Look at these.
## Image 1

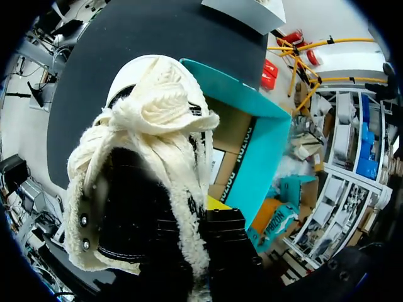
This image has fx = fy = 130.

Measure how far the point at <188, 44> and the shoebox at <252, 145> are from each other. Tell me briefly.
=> Best guess: 0.361 metres.
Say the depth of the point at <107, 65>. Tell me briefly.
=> About 0.244 metres.
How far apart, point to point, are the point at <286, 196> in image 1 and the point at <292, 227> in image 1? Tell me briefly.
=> Estimated: 0.732 metres.
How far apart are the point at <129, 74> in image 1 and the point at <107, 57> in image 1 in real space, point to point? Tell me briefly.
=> Roughly 0.330 metres.
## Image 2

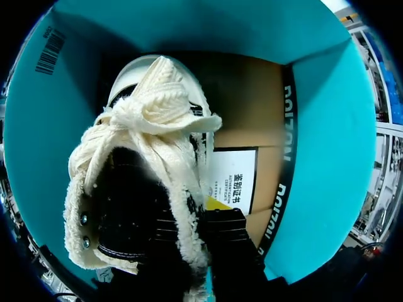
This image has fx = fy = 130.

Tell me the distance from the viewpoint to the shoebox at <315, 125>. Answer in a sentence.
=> It's roughly 0.121 metres from the lens.
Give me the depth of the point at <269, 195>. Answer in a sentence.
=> It's about 0.195 metres away.
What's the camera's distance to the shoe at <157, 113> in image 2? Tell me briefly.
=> About 0.064 metres from the camera.
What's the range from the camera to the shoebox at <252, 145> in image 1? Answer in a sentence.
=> Its depth is about 0.380 metres.
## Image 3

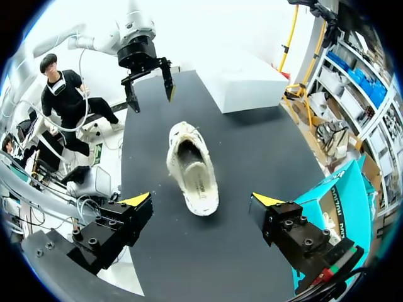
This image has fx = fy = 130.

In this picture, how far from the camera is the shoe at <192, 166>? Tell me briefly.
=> 0.273 metres, roughly.
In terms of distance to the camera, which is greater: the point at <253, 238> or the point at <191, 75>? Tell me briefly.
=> Looks like the point at <191, 75>.
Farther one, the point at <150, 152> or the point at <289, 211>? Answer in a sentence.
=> The more distant is the point at <150, 152>.
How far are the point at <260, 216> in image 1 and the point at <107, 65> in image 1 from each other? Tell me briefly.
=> Around 1.563 metres.
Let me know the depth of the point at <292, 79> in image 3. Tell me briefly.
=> Looks like 1.560 metres.
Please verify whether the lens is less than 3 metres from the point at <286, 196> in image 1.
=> Yes.
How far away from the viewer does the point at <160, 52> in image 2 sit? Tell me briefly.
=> 0.139 metres.
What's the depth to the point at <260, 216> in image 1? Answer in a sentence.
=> The camera is 1.152 metres from the point at <260, 216> in image 1.
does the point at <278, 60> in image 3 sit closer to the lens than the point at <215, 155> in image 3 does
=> No.
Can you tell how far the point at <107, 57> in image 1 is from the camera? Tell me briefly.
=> Maybe 0.238 metres.
